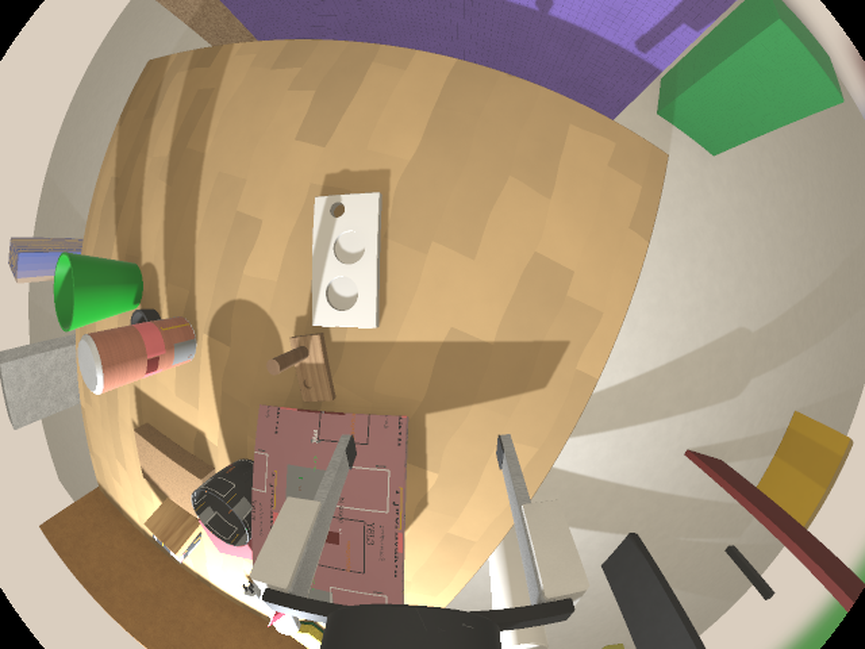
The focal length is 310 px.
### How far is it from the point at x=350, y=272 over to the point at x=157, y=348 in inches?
8.1 inches

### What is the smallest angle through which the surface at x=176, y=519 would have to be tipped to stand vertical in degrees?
20 deg

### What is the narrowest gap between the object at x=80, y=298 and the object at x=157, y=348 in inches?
2.5 inches

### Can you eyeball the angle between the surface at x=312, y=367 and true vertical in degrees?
89 deg

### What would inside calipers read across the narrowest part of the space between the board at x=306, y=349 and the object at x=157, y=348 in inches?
5.1 inches

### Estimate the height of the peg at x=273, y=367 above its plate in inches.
2.0 inches

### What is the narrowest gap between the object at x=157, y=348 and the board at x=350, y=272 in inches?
6.1 inches

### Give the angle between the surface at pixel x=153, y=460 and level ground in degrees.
0 deg

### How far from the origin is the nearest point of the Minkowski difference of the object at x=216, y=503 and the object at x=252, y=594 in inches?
7.0 inches

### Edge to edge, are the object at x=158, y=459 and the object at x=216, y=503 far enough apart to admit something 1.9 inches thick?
no

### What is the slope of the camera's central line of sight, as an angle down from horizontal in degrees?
81 deg

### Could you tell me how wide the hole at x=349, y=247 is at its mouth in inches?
1.1 inches

